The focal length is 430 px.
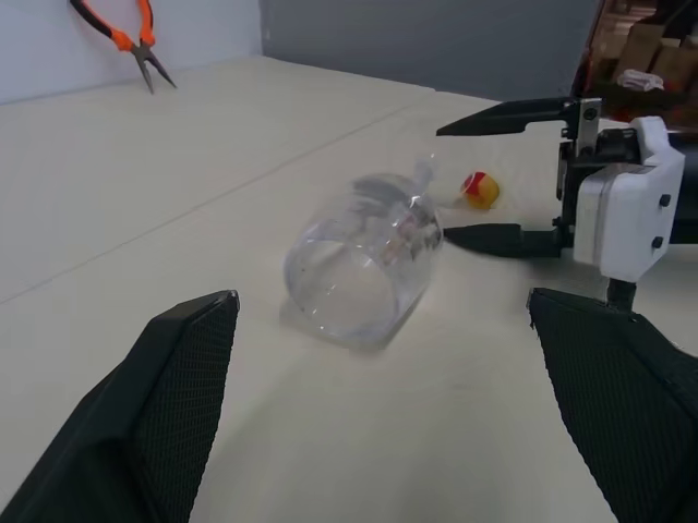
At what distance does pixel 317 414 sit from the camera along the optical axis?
188mm

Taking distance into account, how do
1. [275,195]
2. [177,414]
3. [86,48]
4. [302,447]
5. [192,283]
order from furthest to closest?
[86,48] > [275,195] > [192,283] > [302,447] > [177,414]

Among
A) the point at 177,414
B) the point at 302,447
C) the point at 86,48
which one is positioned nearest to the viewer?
the point at 177,414

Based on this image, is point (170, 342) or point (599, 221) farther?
point (599, 221)

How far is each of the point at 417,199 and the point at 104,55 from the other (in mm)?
570

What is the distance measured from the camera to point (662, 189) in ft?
0.58

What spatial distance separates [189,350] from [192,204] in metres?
0.28

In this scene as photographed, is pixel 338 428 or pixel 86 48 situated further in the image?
pixel 86 48

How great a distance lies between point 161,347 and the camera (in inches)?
2.74

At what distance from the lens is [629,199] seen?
0.17 meters

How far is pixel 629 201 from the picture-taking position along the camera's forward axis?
0.17m

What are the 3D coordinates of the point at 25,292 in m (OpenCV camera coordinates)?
(-0.186, 0.016, 0.242)

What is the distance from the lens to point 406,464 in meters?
0.17

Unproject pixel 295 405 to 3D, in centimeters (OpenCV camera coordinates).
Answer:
(-2.4, 6.3, 19.1)

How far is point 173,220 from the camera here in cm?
31.6

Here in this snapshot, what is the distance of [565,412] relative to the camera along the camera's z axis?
88 mm

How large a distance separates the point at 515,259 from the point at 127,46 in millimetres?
569

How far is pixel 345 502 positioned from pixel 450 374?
8.2 centimetres

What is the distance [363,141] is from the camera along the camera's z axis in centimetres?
47.0

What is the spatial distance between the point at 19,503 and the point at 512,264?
27.6 cm

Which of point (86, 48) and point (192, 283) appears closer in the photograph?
point (192, 283)

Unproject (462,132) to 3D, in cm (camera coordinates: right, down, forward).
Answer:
(7.3, -8.5, 27.3)

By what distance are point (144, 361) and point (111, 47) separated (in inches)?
26.72
